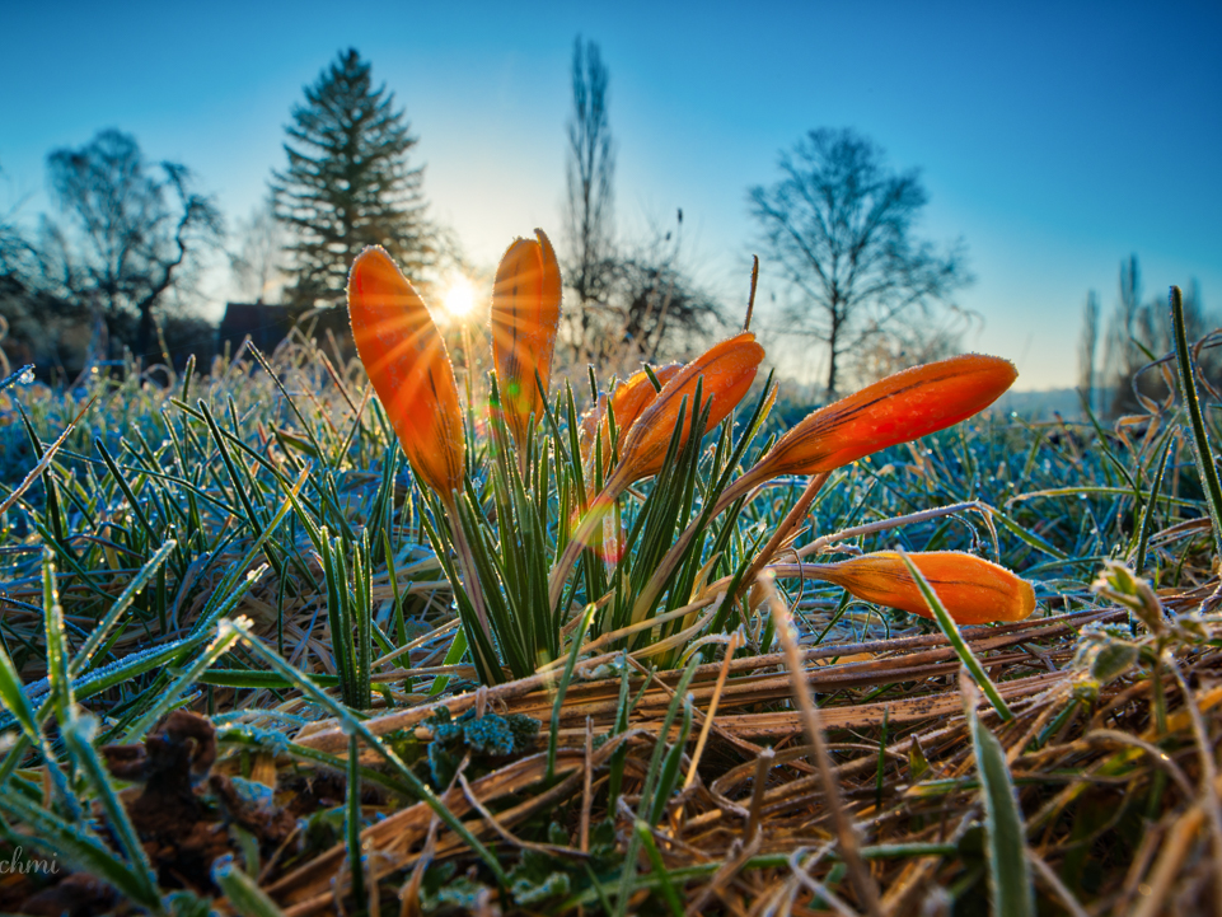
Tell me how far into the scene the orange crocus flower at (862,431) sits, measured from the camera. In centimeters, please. I'd estimate 14.1 centimeters.
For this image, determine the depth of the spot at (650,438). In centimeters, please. It's about 15.3 centimeters away.
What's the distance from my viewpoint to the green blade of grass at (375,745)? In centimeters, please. The camera is 10.9 centimeters from the green blade of grass at (375,745).
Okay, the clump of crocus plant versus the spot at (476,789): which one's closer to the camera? The spot at (476,789) is closest.
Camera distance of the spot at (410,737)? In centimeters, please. Looks like 13.7 centimeters.
